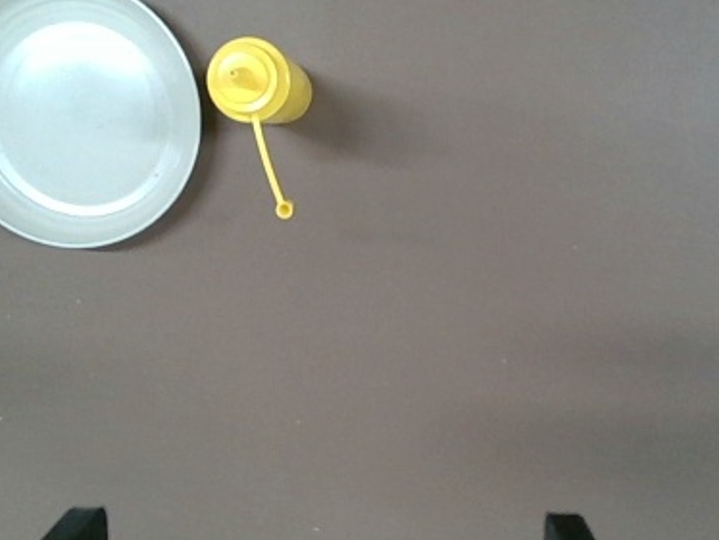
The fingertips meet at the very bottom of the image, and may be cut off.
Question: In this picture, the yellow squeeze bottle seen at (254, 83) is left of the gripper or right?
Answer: It's left for the yellow squeeze bottle seen at (254, 83).

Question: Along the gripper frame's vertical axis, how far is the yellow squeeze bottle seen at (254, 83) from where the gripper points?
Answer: The up/down move of the end effector in its own frame that lines it up with the yellow squeeze bottle seen at (254, 83) is 5.0in up.

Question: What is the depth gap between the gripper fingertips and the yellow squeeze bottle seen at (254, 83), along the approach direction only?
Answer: Close to 10.6in.

